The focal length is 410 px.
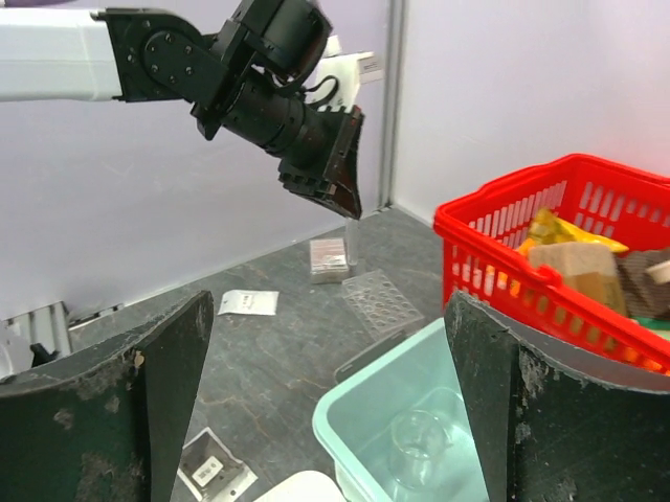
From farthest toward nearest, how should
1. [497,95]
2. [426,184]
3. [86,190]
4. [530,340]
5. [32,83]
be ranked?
[426,184], [497,95], [86,190], [32,83], [530,340]

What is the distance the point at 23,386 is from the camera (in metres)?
0.071

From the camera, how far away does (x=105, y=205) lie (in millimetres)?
679

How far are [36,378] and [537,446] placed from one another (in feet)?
0.332

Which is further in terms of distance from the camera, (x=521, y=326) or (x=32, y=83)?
(x=32, y=83)

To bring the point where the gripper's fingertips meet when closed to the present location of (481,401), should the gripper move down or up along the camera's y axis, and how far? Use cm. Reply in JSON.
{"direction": "down", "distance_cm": 2.5}

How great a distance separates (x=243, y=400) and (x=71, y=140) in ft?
1.509

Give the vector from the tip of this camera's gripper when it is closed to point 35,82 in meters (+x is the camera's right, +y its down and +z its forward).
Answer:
(-0.195, -0.130, 0.119)

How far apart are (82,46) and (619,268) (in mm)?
573

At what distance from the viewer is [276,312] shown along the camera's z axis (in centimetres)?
68.3

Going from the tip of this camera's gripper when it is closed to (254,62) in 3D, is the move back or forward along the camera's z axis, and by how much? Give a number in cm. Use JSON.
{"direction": "forward", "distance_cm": 17.5}

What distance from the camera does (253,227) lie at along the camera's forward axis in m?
0.864

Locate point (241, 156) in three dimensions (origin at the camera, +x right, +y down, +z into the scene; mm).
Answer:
(-173, -182, 773)

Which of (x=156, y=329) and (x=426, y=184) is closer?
(x=156, y=329)

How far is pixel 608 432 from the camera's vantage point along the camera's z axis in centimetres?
6.3

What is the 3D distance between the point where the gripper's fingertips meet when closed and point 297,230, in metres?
0.790

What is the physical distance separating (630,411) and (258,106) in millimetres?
325

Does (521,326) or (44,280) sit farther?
(44,280)

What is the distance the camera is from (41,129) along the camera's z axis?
1.910 feet

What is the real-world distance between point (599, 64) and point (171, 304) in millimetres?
751

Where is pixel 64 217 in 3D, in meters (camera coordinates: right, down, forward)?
(-0.433, -0.057, 0.654)

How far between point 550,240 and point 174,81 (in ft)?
1.751

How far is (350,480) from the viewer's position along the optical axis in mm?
324

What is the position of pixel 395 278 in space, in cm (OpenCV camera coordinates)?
(11.3, 4.8, 75.3)

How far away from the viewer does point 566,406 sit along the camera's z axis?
0.244 ft

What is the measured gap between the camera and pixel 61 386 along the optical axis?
0.071 meters

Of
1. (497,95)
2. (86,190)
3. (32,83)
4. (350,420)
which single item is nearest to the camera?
(32,83)
